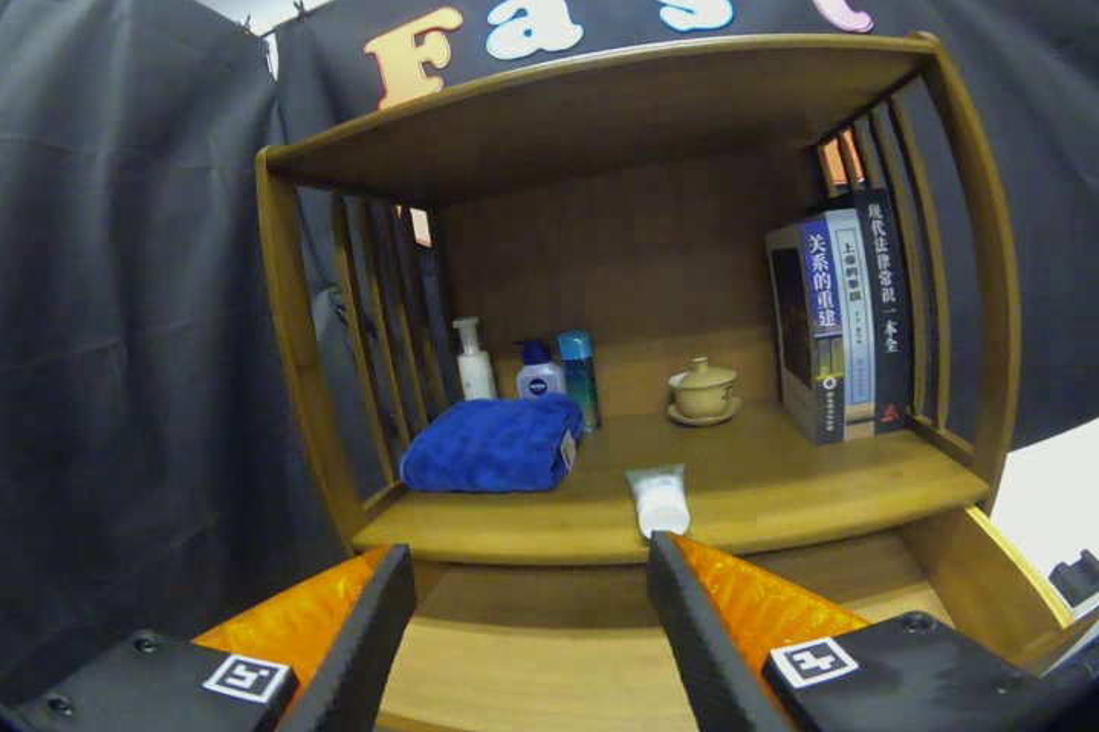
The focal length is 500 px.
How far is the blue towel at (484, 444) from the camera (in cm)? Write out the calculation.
True size ≈ 16.2 cm
Edges: (408, 446), (562, 442)
Size in pixels = √((562 − 408)² + (446 − 442)²) = 154 px
Distance from the camera = focal length × true size ÷ size in pixels = 500 × 16.2 ÷ 154 = 52.6 cm
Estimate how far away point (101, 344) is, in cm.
66.7
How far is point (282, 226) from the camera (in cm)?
40.5
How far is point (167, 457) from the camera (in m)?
0.77
